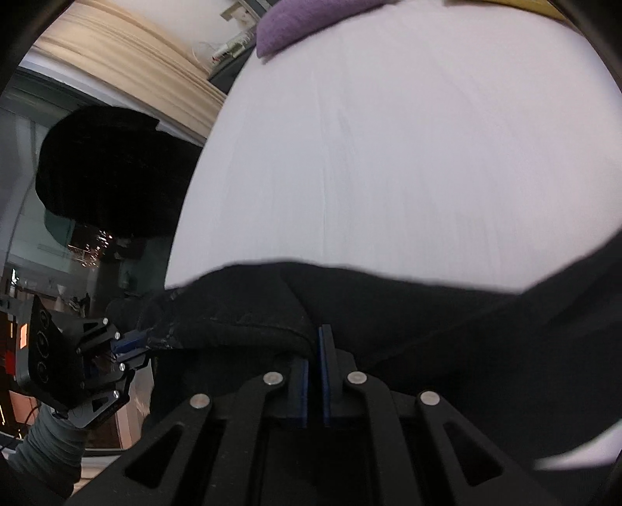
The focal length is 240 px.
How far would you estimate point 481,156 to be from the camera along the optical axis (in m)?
0.130

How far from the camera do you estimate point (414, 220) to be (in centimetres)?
14.9

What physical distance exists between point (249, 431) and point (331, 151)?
0.216 m

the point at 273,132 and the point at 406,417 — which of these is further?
the point at 273,132

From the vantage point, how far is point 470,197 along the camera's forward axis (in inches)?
5.14

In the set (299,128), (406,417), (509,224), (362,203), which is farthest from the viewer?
(299,128)

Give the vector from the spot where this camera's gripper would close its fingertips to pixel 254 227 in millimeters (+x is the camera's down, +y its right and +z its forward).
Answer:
(-74, -57, 104)

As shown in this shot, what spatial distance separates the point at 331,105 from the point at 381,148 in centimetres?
10.2

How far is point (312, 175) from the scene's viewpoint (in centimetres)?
20.8

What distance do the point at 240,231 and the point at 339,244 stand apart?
0.397 ft

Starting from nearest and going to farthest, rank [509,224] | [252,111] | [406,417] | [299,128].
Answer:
[406,417] → [509,224] → [299,128] → [252,111]

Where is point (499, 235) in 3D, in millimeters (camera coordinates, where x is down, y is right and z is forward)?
(-19, 123, 117)

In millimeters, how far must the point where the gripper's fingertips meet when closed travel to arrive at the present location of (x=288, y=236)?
99

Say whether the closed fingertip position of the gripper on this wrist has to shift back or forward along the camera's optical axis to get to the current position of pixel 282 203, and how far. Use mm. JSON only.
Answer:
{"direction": "forward", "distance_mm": 90}

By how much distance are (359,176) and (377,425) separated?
17.2cm

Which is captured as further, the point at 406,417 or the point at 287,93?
the point at 287,93

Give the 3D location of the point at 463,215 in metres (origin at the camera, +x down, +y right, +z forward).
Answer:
(-0.033, 0.103, 0.132)

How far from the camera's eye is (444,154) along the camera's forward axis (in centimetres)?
14.5

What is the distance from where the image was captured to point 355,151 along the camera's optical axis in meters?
0.187

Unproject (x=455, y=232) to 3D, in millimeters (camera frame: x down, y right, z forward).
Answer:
(-21, 95, 133)

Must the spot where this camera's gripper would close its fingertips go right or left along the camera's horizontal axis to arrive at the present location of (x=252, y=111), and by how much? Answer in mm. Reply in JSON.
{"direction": "left", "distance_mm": 96}

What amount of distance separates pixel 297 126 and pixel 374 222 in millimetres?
164

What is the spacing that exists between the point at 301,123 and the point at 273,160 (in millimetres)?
58

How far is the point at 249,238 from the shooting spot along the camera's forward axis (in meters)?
0.233

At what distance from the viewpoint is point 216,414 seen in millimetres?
63

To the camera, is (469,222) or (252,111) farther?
(252,111)

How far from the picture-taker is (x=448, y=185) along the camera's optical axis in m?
0.140
